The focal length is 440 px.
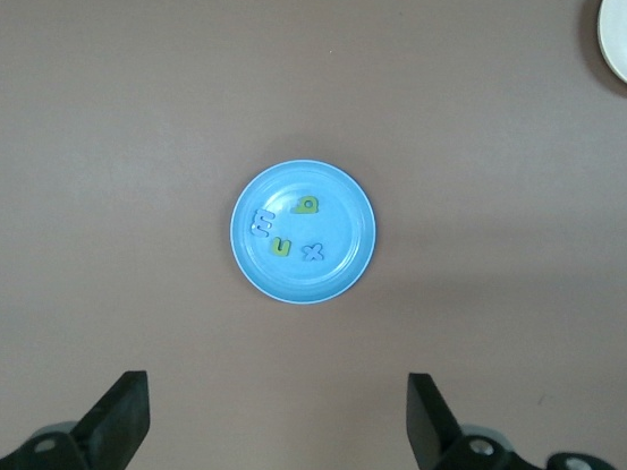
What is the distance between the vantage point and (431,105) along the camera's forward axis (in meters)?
0.622

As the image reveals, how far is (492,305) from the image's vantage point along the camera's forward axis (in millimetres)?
650

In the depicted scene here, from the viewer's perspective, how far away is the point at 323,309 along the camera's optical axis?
2.103 feet

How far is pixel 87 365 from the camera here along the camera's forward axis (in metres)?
0.636

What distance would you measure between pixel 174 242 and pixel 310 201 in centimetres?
20.3

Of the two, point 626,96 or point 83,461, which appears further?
point 626,96

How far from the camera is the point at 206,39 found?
1.974ft

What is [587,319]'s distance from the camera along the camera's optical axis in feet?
2.157

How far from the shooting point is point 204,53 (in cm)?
60.3

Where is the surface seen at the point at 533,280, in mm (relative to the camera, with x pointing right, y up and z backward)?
(323, -66, -649)

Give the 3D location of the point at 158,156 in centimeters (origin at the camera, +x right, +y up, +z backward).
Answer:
(-21.9, 11.0, -61.3)

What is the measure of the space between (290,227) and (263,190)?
64mm

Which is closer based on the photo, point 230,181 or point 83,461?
point 83,461

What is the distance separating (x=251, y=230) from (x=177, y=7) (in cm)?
32.4

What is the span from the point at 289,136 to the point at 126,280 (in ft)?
1.024

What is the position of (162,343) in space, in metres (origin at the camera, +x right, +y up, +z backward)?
(-0.220, -0.159, -0.637)

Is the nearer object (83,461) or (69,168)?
(83,461)

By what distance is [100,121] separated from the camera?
606 millimetres

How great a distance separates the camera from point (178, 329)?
2.087 ft

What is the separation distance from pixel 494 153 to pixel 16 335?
74.1 centimetres

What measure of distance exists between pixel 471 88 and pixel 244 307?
45.0cm

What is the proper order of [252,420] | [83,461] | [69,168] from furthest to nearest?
[252,420], [69,168], [83,461]

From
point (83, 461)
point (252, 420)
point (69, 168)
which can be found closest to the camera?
point (83, 461)
